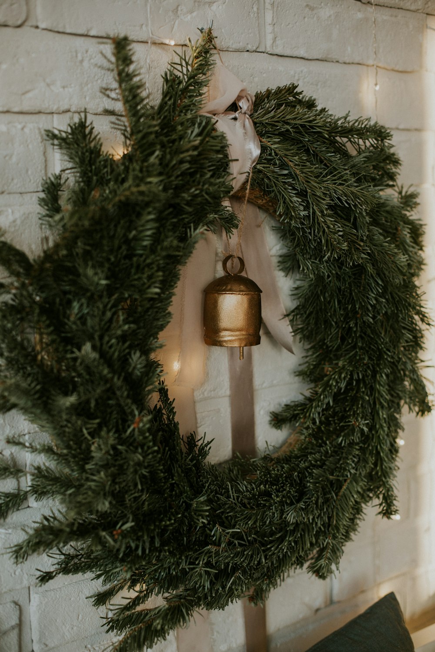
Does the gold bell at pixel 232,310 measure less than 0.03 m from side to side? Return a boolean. False
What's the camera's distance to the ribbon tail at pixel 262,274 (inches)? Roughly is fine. 30 in.
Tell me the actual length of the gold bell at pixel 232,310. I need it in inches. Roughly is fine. 4 in.
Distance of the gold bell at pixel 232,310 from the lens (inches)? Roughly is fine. 27 in.
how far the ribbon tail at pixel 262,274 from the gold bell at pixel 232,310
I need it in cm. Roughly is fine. 10 cm.
